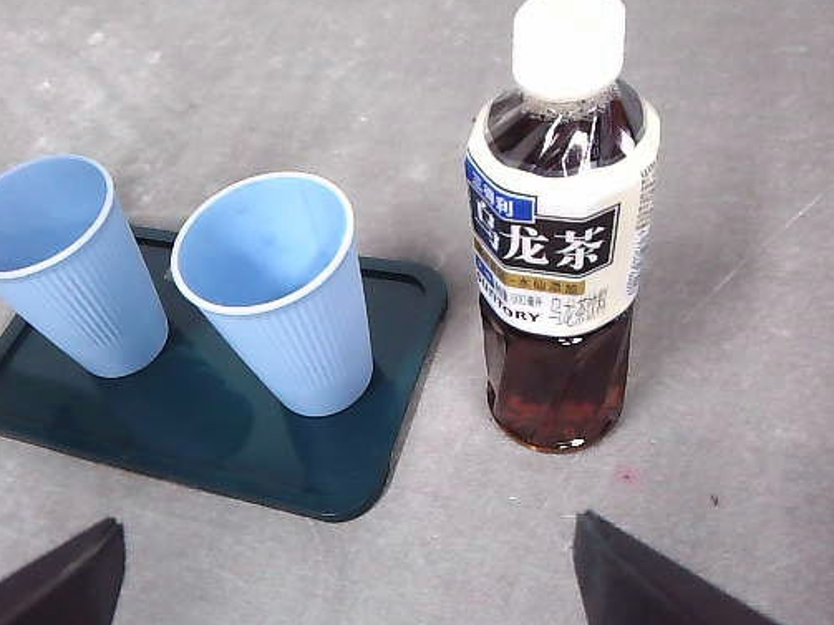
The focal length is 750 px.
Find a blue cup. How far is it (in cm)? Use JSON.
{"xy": [45, 237], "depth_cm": 41.2}
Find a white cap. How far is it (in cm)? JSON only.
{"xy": [569, 30], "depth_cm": 20.8}
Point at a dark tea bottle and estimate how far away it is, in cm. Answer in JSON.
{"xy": [564, 146], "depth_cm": 22.2}
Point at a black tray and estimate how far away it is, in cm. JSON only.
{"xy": [193, 420], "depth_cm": 41.1}
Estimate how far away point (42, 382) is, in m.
0.448
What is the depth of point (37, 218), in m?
0.405
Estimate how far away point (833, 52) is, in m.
0.467
